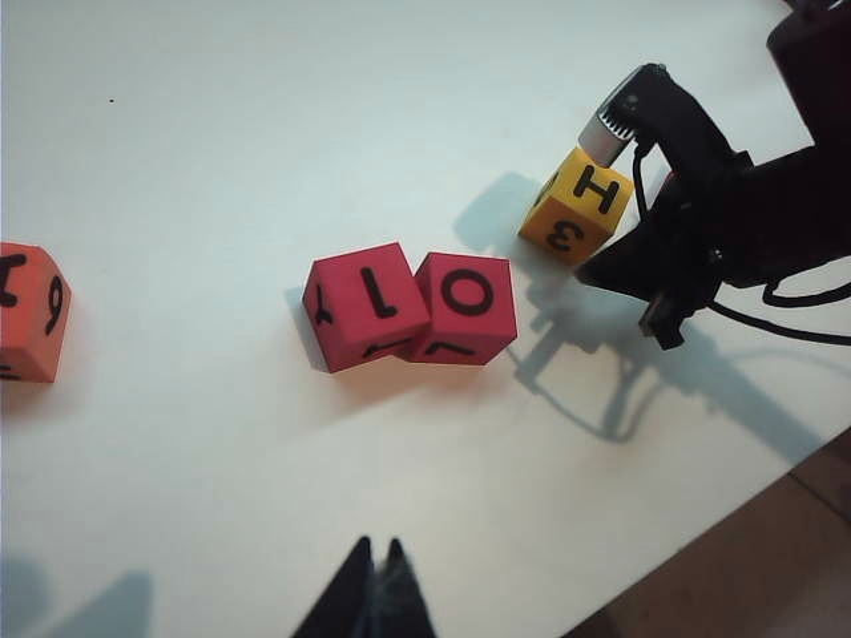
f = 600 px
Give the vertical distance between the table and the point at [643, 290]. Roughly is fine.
about 59 millimetres
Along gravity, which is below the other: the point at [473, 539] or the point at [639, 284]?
the point at [473, 539]
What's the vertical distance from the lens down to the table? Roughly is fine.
about 336 millimetres
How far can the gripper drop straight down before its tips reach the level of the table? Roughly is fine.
about 236 millimetres
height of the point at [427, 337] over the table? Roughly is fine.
about 41 millimetres
